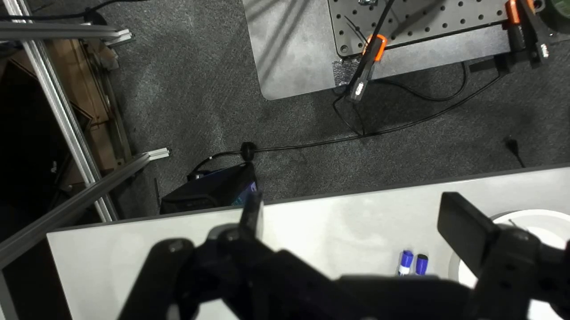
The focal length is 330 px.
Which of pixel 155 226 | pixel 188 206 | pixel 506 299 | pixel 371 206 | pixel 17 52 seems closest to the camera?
pixel 506 299

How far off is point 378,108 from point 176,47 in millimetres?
907

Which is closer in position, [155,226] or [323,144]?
[155,226]

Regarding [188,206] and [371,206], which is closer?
[371,206]

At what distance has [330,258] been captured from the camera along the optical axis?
2.016ft

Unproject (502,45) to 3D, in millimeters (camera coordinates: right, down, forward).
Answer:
(347, -188, 525)

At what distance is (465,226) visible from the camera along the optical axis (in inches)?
5.35

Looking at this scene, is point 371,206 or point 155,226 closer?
point 371,206

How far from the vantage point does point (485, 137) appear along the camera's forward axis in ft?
4.15

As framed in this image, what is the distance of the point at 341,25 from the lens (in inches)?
21.55

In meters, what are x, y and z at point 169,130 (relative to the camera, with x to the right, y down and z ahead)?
(-0.539, -0.146, 1.508)

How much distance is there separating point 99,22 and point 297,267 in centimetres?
170.7

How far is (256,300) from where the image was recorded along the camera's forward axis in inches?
3.86

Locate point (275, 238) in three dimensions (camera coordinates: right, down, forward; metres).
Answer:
(-0.020, 0.147, 0.626)

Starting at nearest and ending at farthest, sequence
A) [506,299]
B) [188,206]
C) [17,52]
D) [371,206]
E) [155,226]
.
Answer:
[506,299]
[371,206]
[155,226]
[188,206]
[17,52]

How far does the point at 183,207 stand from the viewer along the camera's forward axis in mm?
971

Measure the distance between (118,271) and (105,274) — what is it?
33 millimetres

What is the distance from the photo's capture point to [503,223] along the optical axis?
548 mm

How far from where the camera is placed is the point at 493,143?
1.26m

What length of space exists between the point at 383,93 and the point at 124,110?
3.850ft

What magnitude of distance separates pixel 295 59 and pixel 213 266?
52.5cm

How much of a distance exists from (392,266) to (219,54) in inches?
44.88

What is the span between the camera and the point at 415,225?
58.0cm
